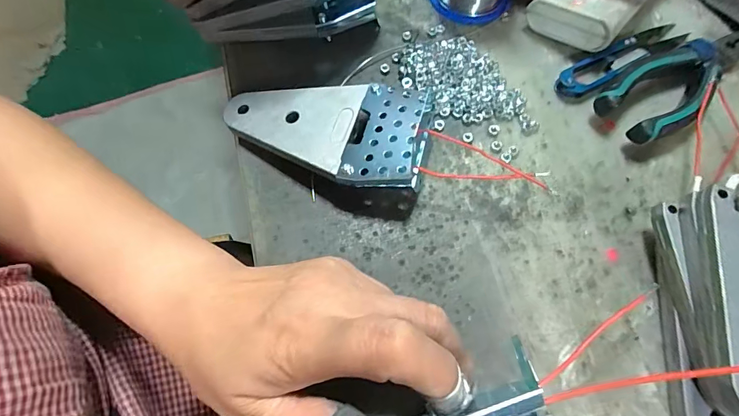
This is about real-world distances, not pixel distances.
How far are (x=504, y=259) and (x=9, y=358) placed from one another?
0.777 ft

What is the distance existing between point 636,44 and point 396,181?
0.221 metres

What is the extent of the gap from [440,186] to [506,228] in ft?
0.153

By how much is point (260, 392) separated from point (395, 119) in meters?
0.163

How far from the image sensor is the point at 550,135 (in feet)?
0.901

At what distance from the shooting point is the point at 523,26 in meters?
0.316

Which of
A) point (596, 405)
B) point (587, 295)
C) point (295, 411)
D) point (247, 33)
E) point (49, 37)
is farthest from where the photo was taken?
point (49, 37)

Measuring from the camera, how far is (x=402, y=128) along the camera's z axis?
0.240 metres

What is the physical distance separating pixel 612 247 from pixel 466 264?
8.7 cm

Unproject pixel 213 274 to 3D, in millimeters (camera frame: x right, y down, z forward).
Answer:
(-76, 32, 199)

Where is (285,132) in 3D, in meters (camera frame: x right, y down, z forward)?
(-0.053, -0.047, 0.258)

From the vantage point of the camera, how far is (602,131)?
10.88 inches

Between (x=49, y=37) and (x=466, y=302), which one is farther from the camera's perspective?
(x=49, y=37)

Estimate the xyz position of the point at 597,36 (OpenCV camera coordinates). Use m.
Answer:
(0.157, -0.118, 0.282)

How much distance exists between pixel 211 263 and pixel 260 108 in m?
0.114

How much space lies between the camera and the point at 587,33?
0.285m

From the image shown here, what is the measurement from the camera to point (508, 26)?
0.316 meters

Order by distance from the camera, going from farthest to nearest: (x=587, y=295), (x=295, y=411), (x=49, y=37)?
1. (x=49, y=37)
2. (x=587, y=295)
3. (x=295, y=411)

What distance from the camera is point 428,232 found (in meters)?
0.246

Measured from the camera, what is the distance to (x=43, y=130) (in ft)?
0.822

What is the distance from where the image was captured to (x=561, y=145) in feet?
0.887

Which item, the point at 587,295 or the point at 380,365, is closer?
the point at 380,365

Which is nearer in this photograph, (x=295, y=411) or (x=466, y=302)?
(x=295, y=411)
